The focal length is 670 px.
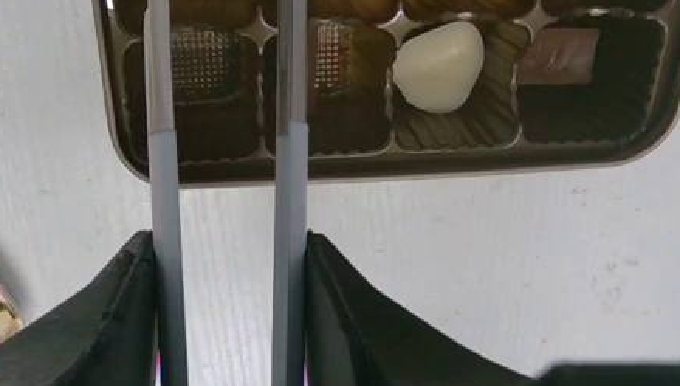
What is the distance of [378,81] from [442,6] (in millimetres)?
35

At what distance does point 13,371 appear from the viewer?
0.228ft

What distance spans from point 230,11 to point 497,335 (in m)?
0.207

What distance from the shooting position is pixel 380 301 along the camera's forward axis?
104 millimetres

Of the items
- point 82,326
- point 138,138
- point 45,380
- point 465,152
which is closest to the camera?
point 45,380

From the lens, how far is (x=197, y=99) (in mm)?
242

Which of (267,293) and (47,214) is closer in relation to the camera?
(47,214)

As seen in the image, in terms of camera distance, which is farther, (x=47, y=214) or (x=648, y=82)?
(x=47, y=214)

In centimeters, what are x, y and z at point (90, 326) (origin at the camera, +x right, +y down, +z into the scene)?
(-3.4, 1.8, 8.7)

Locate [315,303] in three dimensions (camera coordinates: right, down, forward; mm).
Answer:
(-5, 20, 121)

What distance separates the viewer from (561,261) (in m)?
0.326

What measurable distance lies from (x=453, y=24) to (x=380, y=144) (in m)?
0.054

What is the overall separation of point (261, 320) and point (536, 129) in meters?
0.150

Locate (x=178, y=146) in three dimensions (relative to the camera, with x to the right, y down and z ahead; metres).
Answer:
(-0.055, -0.016, 0.220)

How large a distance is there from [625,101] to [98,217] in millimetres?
206

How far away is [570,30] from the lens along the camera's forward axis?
0.236m

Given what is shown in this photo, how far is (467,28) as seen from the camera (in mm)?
244

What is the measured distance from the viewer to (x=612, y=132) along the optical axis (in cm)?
24.3

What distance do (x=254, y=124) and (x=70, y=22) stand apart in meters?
0.081

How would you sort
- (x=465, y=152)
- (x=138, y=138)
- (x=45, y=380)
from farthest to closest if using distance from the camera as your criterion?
(x=465, y=152) → (x=138, y=138) → (x=45, y=380)

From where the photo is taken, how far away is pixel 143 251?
12.3 cm

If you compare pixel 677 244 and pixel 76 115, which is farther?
pixel 677 244

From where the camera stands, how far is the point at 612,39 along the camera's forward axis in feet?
0.795
